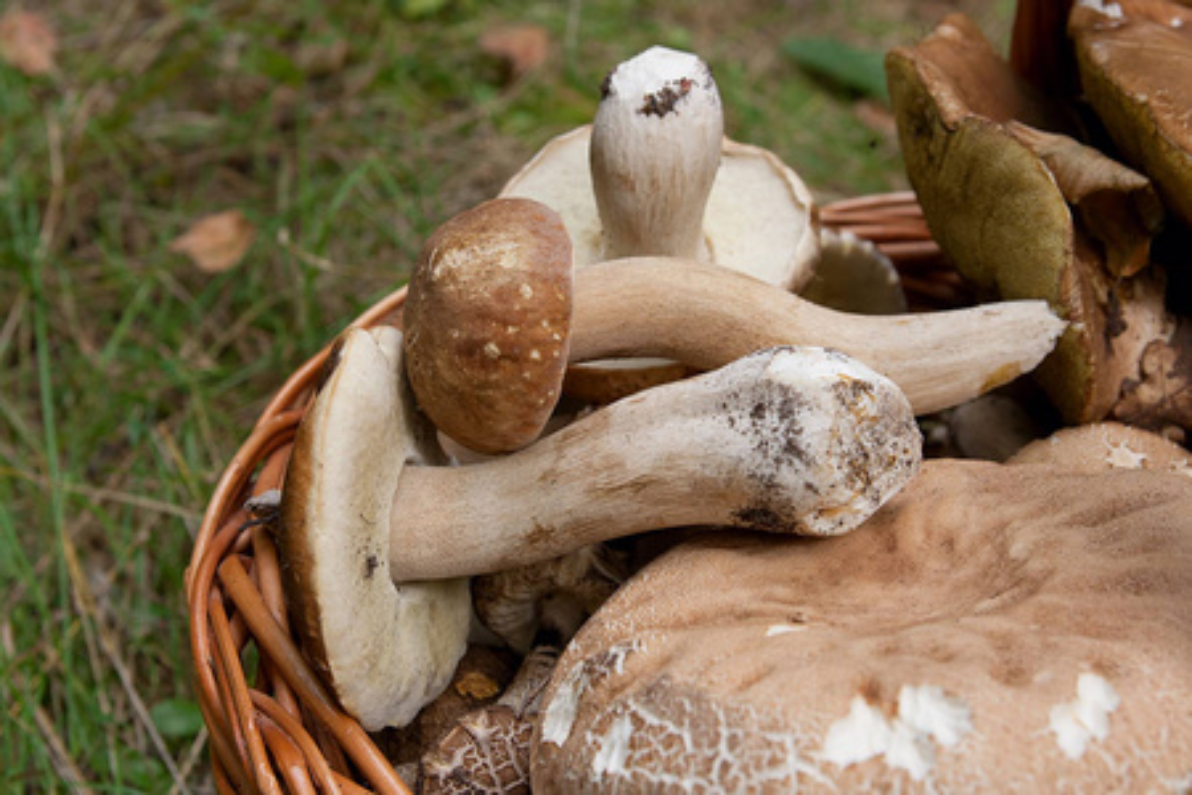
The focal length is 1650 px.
Camera-to-mushroom seen at (549, 496) range, in millimeters?
346 mm

what is distance of the cep mushroom seen at (713, 321) to the camera
Use millimeters.
366 mm

What's the straight distance from the mushroom seen at (549, 496) over to the brown mushroom cap seen at (1031, 215), in millimeters?
121 mm

camera to the brown mushroom cap seen at (1031, 215) distance pls
Use millimeters.
358 mm

